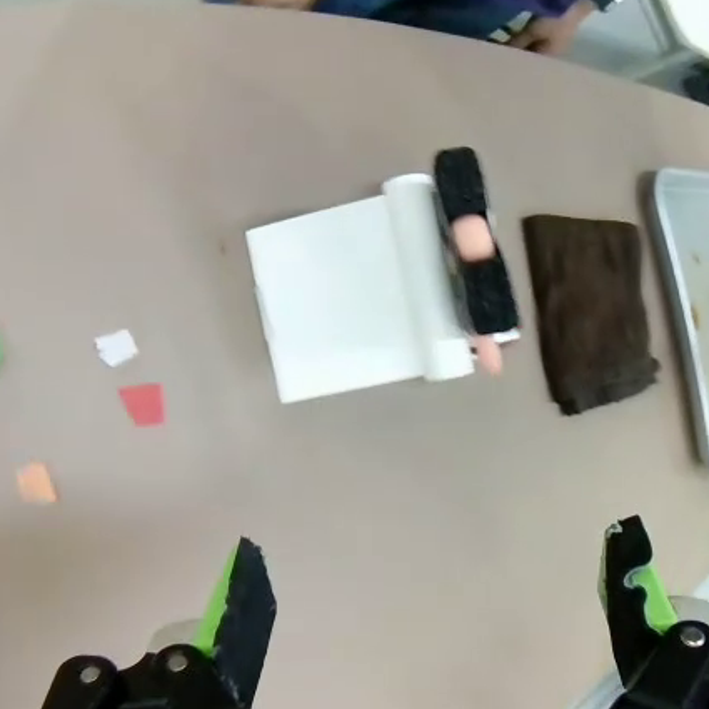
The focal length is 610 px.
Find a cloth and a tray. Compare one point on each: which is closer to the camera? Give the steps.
Cloth: at (586, 262), depth: about 51.6 cm
Tray: at (708, 241), depth: about 70.2 cm
Depths: 51.6 < 70.2
Answer: cloth
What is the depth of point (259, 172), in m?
0.355
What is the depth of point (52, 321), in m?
0.277
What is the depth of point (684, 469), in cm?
60.3
